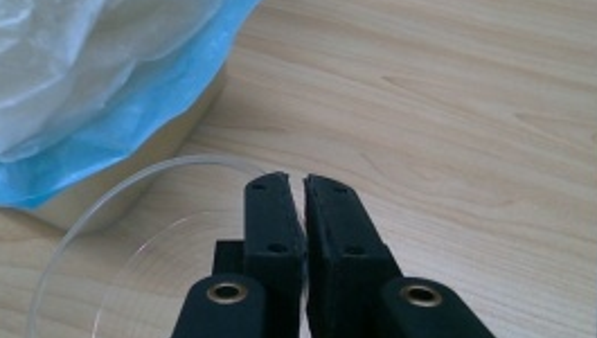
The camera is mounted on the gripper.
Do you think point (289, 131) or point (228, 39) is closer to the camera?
point (228, 39)

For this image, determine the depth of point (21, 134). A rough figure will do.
128 millimetres

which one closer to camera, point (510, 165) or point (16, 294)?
point (16, 294)

